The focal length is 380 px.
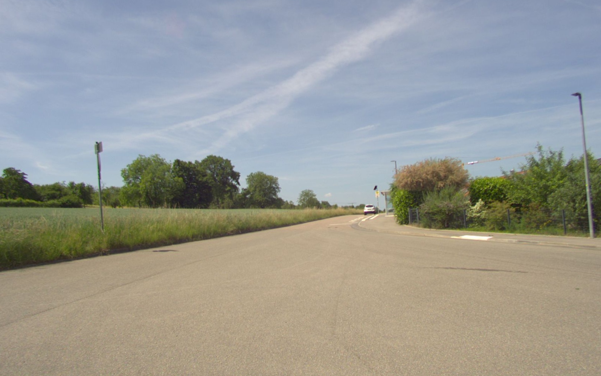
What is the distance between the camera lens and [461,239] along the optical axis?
18849 mm

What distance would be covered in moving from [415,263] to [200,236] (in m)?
10.8

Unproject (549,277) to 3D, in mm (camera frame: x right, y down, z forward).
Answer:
(5356, 1875, 8221)

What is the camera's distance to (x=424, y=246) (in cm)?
1476

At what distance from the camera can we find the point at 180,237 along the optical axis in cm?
1594

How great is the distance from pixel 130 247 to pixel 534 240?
1645 cm

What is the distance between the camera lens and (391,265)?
988cm

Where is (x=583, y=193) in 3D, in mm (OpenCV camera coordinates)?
(12566, 258, 17126)

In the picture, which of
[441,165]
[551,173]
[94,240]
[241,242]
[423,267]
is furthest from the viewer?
[441,165]

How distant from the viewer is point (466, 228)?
21.5 meters

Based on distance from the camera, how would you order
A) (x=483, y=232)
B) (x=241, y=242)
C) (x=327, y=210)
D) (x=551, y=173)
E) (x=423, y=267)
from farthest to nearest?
(x=327, y=210) > (x=551, y=173) > (x=483, y=232) > (x=241, y=242) > (x=423, y=267)

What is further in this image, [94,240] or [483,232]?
[483,232]

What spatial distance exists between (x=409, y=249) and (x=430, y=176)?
12951 millimetres

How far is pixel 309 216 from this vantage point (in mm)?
42628

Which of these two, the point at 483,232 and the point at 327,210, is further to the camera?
the point at 327,210

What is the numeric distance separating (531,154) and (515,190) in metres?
4.23

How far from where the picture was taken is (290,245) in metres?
15.4

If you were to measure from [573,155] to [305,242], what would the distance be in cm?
1720

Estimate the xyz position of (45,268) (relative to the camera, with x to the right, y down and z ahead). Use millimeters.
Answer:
(-6438, 1964, 9223)

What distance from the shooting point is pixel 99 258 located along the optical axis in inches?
439

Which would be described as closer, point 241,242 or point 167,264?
point 167,264

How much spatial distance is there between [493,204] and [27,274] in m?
26.0

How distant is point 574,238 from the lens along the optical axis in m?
16.6
